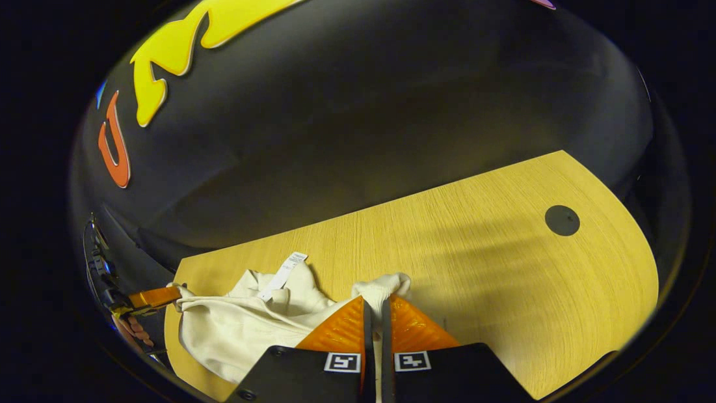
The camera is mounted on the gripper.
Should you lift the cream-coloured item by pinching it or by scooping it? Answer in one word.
Pinching
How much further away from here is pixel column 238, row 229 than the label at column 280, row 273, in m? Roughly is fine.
0.09 meters.
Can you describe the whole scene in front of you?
A light wood-grain tabletop with a round dark disc near one end stands out against a black backdrop. Crumpled cream fabric with a white tag lies on the table, and a second orange-tipped gripper is at its left side. Colourful letter-like shapes in yellow and orange appear on the black backdrop at the upper left.
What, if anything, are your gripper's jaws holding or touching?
Cream-coloured fabric
